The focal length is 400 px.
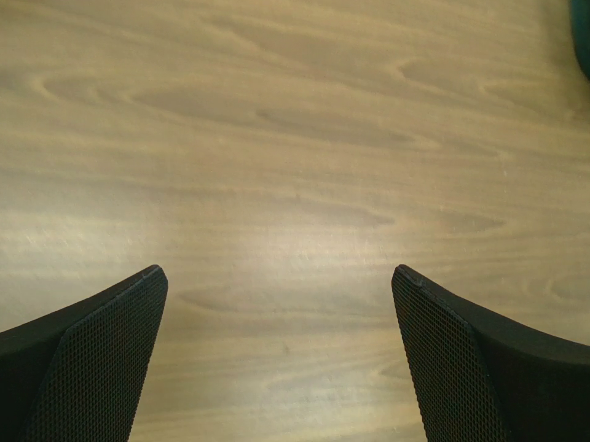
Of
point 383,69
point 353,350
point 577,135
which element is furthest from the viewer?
point 577,135

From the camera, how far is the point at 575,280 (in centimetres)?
43.3

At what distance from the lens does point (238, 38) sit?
0.33m

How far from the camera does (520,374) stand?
0.218ft

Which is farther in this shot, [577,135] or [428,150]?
[577,135]

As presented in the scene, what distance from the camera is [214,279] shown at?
295mm

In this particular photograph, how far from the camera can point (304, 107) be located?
0.34m

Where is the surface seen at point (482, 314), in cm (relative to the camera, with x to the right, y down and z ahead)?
(4.5, 2.3, 9.6)

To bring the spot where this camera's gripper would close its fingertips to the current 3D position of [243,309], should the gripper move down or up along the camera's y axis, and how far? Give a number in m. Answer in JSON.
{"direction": "down", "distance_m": 0.046}

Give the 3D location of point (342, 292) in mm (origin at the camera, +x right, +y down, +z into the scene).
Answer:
(39, 59, 331)

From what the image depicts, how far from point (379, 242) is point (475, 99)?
199 millimetres

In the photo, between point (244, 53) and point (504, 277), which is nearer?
point (244, 53)

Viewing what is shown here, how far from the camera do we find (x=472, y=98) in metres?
0.42

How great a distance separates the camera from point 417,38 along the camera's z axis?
40.4 cm

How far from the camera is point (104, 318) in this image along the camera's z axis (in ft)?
0.33

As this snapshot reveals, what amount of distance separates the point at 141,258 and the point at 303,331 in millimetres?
134

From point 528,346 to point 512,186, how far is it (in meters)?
0.40

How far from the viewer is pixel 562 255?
43.1 centimetres

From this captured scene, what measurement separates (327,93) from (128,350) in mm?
293

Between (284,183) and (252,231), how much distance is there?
4.8cm

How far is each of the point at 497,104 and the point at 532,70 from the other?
78 mm

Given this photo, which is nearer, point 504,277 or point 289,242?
point 289,242

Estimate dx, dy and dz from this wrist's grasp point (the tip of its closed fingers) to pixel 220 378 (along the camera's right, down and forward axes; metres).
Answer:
(-0.048, 0.093, 0.138)

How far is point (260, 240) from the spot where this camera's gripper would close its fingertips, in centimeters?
16.6

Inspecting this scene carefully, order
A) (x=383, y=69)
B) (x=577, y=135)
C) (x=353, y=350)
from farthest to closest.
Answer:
(x=577, y=135) → (x=383, y=69) → (x=353, y=350)

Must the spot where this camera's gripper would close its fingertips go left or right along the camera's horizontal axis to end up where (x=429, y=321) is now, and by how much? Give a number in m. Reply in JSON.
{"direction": "right", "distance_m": 0.043}

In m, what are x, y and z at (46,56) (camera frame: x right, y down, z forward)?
(-0.174, -0.115, 0.278)
